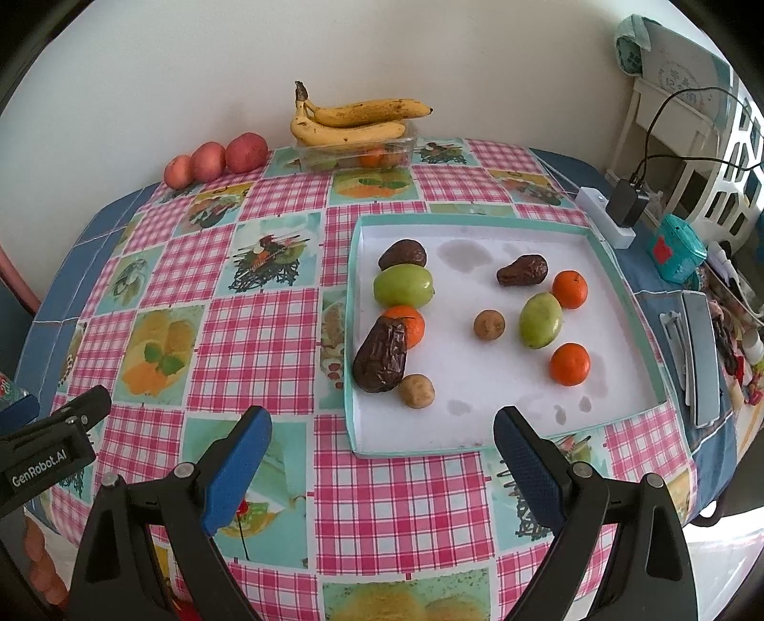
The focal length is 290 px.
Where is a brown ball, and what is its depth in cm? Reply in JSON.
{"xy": [416, 390], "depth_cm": 20.1}
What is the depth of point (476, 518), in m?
0.168
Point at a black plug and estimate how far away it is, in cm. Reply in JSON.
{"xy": [616, 210], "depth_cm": 29.6}
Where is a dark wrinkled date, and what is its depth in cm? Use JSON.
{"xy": [380, 357], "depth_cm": 19.9}
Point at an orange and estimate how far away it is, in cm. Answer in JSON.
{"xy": [408, 323], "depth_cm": 22.0}
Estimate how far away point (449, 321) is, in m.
0.254
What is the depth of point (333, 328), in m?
0.257
